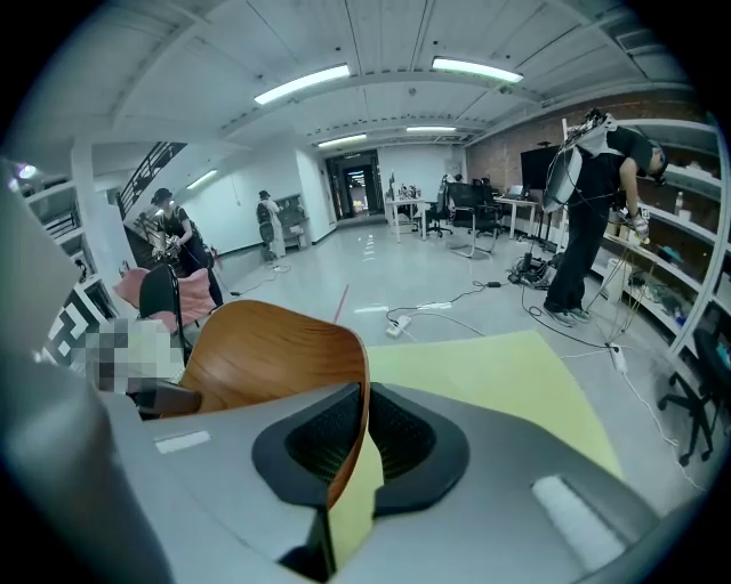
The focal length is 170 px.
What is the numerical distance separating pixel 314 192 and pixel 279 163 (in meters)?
1.15

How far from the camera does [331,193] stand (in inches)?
191.60

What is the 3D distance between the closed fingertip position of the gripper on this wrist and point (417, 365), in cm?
31.9

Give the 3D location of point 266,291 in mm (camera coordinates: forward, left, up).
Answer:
(2061, 1293, 71)

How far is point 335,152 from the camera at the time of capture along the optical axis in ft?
13.91

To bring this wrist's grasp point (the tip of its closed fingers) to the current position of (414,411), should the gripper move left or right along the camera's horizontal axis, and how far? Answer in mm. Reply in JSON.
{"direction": "right", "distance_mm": 31}

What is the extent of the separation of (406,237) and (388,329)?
2.71m

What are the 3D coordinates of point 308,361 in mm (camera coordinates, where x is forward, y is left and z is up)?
(169, 60, -67)

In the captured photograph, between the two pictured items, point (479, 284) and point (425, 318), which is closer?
point (425, 318)

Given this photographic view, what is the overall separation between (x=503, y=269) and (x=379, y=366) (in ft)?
6.56

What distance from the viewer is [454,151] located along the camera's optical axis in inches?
155.02

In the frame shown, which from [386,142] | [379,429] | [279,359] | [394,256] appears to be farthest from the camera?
[386,142]

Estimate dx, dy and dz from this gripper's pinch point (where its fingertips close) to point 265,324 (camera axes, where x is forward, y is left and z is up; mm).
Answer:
(79, 112, 20)

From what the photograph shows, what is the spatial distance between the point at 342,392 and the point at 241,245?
5.43 meters

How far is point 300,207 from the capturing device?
11.662 feet

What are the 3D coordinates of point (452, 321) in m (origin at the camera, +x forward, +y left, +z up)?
(1.095, -0.588, -0.165)

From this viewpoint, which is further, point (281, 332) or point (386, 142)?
point (386, 142)

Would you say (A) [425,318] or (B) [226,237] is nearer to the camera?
(A) [425,318]

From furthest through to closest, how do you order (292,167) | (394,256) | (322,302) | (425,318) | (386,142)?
(386,142), (292,167), (394,256), (322,302), (425,318)

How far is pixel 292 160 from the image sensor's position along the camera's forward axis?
3.10 m

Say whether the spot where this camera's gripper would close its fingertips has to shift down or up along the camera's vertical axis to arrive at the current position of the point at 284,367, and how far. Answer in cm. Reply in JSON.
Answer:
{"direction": "down", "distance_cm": 2.6}

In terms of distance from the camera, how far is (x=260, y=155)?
116.59 inches

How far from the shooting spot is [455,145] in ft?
12.63

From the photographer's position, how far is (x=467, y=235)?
299.5 cm

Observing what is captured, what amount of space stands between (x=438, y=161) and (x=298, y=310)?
5644mm

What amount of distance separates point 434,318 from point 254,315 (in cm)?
114.6

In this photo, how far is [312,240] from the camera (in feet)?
13.15
